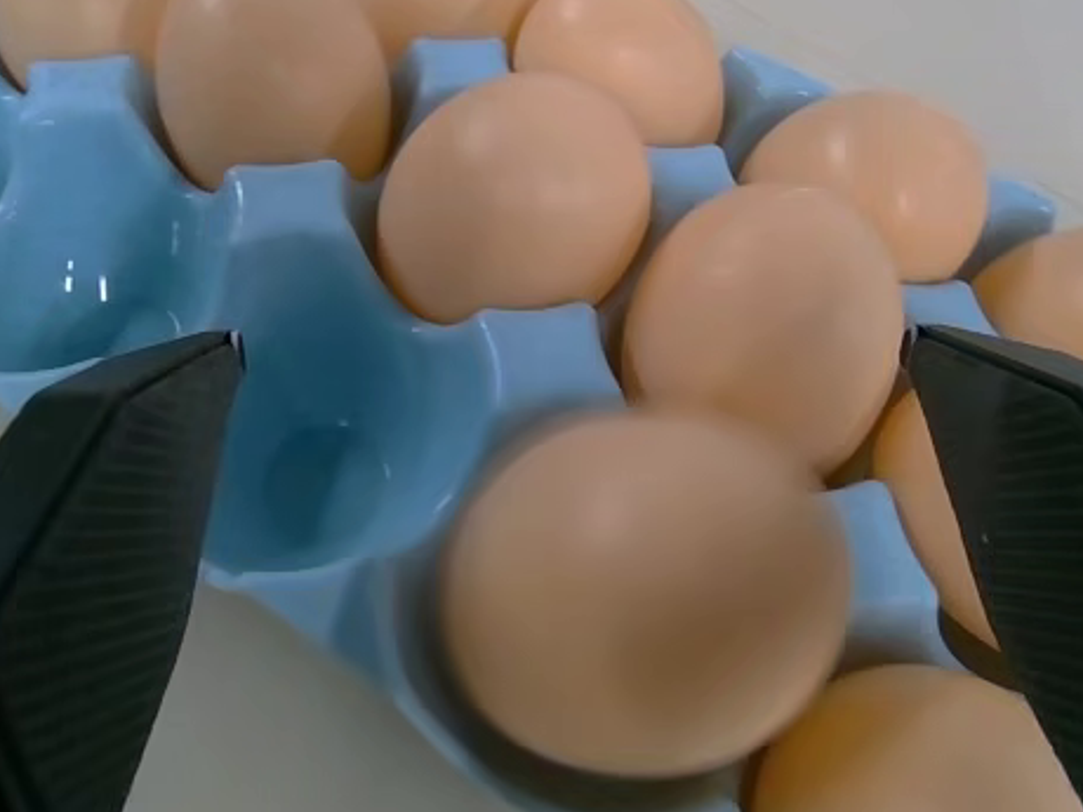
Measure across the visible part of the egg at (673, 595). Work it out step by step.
Actual size ≈ 4.5 cm
Edge pixels: (441, 595), (848, 595)
Apparent size = 848 - 441 = 407 px
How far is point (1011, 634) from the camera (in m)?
0.081
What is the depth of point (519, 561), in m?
0.099
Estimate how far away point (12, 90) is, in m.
0.173
